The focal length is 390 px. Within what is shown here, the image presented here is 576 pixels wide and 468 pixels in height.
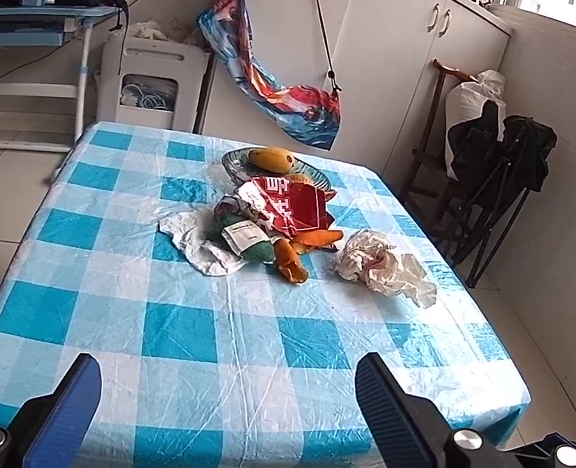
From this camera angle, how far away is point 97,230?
0.346 m

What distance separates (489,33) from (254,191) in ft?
5.083

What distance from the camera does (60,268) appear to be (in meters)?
0.287

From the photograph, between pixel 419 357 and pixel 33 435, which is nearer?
pixel 33 435

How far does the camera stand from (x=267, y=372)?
273 mm

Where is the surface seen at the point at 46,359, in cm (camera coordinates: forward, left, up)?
(21.3, 15.7, -8.3)

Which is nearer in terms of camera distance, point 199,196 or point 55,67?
point 199,196

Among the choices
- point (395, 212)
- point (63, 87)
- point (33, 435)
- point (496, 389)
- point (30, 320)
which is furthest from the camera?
point (63, 87)

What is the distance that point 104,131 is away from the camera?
0.522 metres

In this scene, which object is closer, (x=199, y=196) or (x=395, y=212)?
(x=199, y=196)

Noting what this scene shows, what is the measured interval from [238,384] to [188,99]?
3.974 feet

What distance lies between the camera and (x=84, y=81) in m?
1.138

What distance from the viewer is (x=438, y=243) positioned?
1.449 m

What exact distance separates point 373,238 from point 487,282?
1.293m

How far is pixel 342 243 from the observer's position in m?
0.465

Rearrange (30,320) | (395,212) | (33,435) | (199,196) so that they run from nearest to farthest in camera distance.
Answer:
(33,435)
(30,320)
(199,196)
(395,212)

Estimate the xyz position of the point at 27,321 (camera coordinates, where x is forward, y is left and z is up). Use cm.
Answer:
(23.2, 18.5, -6.1)

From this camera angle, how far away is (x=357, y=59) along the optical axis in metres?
1.343

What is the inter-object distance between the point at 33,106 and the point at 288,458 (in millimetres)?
1628

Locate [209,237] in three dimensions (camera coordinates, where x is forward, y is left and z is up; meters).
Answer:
(0.379, 0.076, -0.003)

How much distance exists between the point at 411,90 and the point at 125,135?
4.171ft

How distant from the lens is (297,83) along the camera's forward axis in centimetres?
134.0

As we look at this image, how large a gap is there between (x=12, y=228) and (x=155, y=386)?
947 millimetres
